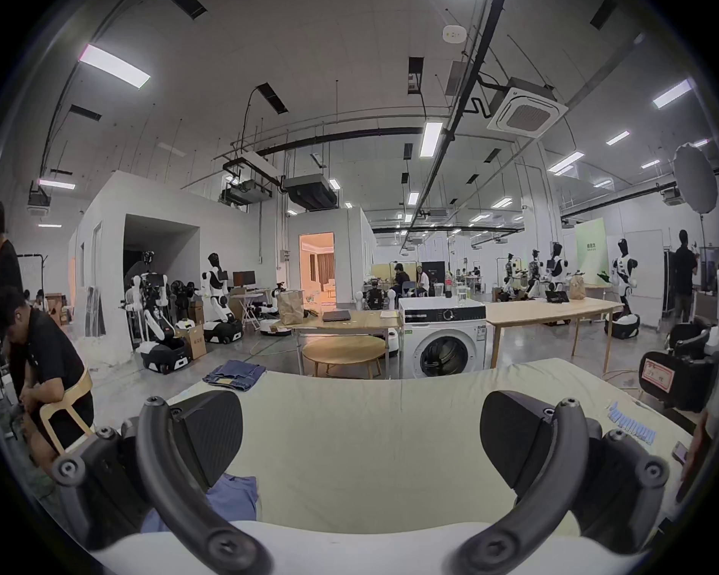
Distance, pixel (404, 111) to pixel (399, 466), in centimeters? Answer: 507.9 centimeters
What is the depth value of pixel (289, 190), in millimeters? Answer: 4956 millimeters
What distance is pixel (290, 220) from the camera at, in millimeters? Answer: 6319 millimeters
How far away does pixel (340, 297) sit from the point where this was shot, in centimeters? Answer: 643.9 centimeters
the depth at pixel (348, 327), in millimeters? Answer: 1476 millimeters
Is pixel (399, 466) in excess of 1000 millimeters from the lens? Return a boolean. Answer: false
